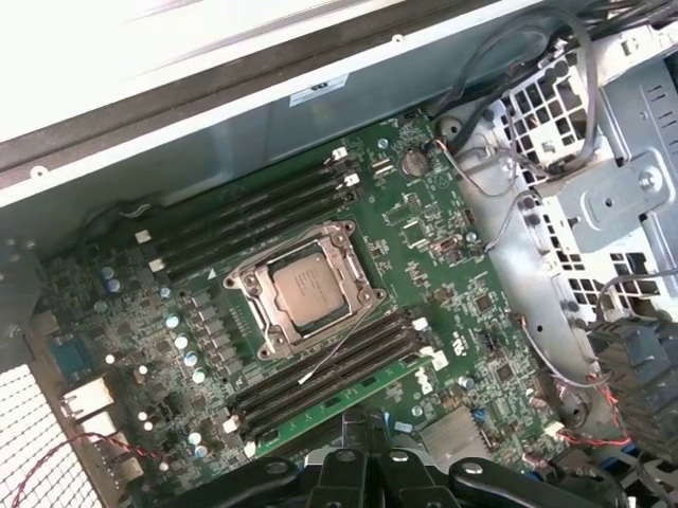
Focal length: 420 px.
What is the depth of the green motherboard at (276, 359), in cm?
29.8
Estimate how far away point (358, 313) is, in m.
0.309
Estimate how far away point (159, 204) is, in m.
0.277
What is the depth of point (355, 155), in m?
0.315
